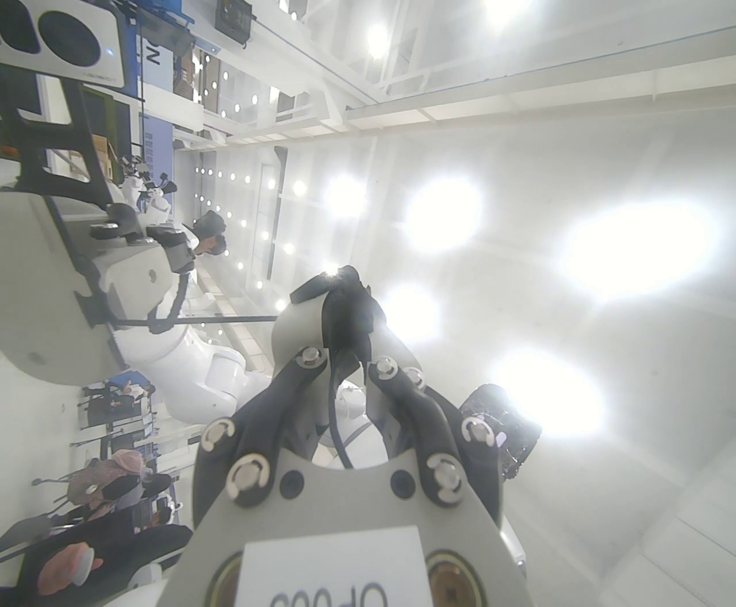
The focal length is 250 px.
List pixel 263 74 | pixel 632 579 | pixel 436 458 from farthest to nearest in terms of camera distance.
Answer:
pixel 263 74 → pixel 632 579 → pixel 436 458

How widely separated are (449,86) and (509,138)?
1.292 m

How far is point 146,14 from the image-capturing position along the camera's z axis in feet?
12.910

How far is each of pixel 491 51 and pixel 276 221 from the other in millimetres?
5047

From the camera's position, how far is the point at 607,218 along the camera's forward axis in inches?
110.50

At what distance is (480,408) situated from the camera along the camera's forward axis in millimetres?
602

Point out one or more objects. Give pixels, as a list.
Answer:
- black zip tie [336, 413]

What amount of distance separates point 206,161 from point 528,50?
287.66 inches

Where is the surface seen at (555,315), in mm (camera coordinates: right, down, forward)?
(2489, 175, 3168)

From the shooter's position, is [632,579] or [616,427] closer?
[616,427]

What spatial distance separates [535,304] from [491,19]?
378.4cm

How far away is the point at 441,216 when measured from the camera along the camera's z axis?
4087 millimetres

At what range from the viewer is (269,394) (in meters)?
0.085

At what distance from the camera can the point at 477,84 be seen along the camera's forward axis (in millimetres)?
3474

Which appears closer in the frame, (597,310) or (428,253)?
(597,310)

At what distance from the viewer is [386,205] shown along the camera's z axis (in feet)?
15.469

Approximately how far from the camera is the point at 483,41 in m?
3.477

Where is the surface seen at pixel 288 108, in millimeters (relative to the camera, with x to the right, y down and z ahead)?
(-1444, -4236, 5644)
